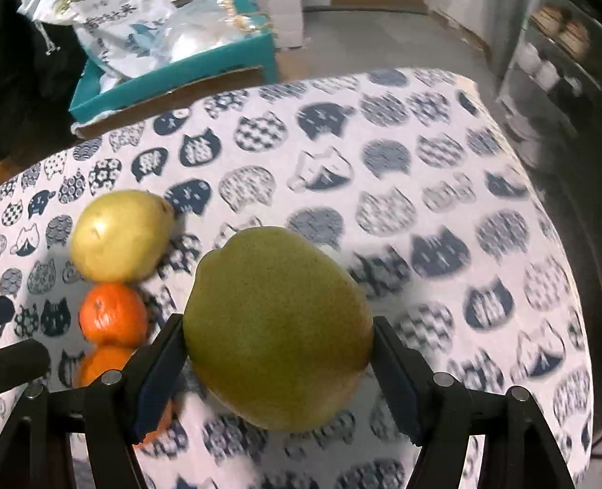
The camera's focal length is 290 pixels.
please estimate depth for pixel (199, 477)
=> Around 5.1 in.
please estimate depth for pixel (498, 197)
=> Around 7.0 in.
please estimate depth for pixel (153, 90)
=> Around 14.0 in.
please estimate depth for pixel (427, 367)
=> Around 3.2 in.
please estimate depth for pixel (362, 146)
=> Around 8.7 in.
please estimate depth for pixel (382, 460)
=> Around 5.2 in.
